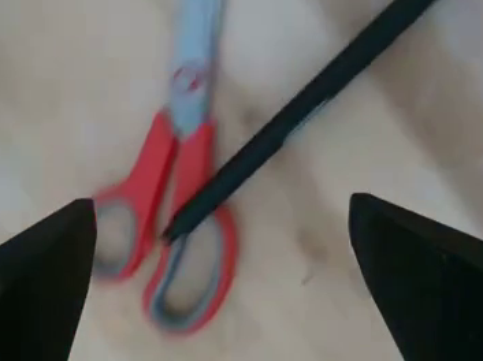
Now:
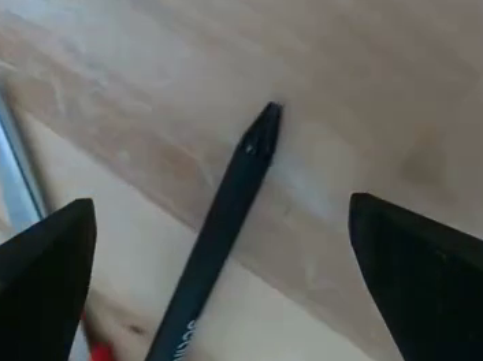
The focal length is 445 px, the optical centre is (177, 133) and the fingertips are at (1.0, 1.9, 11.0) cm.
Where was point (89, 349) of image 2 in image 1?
[201, 121]
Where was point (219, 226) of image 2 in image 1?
[361, 47]
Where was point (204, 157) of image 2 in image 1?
out of view
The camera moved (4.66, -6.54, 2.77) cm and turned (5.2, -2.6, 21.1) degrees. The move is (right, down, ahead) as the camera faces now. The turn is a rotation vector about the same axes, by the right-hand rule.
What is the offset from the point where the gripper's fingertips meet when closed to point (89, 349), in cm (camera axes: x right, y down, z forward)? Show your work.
In image 1: (201, 121)
Lens distortion: small
Corrected for the turn = (201, 121) rotated by (-5.2, 2.6, -21.1) degrees = (222, 149)
Disparity in y = 149 − 349 = -200 px
Pixels from centre = 149 − 133 = 16 px
Depth = (focal length × move down − pixels from centre × move ahead) / disparity = (445 × (-6.54) − 16 × 2.77) / (-200) = (-2910.3 − 44.32) / (-200) = -2954.62 / (-200) = 14.8 cm
Right of the camera = (x − centre x) × depth / focal length = (89 − 177) × 14.8 / 445 = -2.9 cm
Down from the camera = (y − centre y) × depth / focal length = (349 − 133) × 14.8 / 445 = 7.2 cm
Offset = (right, down, depth) − fingertips = (-2.9, 7.2, 14.8) − (1.0, 1.9, 11.0) = (-3.9, 5.3, 3.8) cm
Between the fingers? no
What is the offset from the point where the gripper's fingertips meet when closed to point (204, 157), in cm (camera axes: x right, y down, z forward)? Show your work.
In image 1: out of view, so can't triangulate
Depth by eye ≈ 12.1 cm
Right of the camera = (x − centre x) × depth / focal length = (204 − 177) × 12.1 / 445 = 0.7 cm
Down from the camera = (y − centre y) × depth / focal length = (157 − 133) × 12.1 / 445 = 0.7 cm
Offset = (right, down, depth) − fingertips = (0.7, 0.7, 12.1) − (1.0, 1.9, 11.0) = (-0.3, -1.2, 1.1) cm
Between the fingers? maybe
